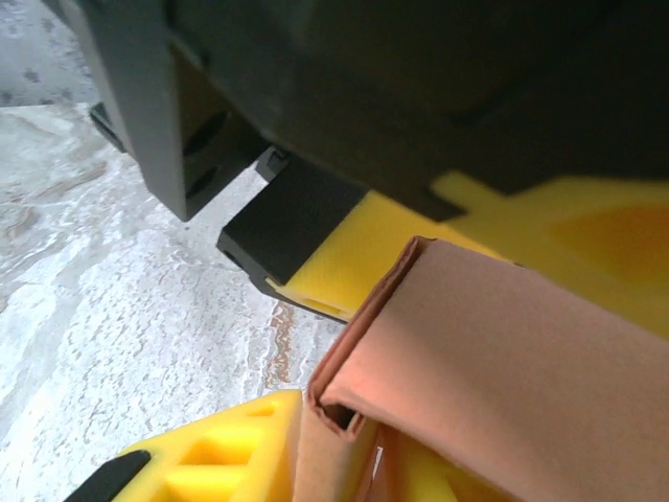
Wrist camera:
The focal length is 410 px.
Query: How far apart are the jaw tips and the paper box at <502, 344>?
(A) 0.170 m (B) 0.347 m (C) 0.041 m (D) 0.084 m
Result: C
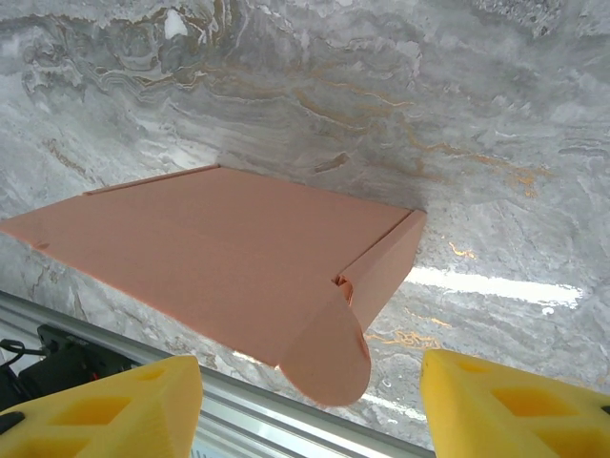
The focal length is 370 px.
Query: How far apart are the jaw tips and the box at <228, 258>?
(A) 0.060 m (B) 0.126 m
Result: A
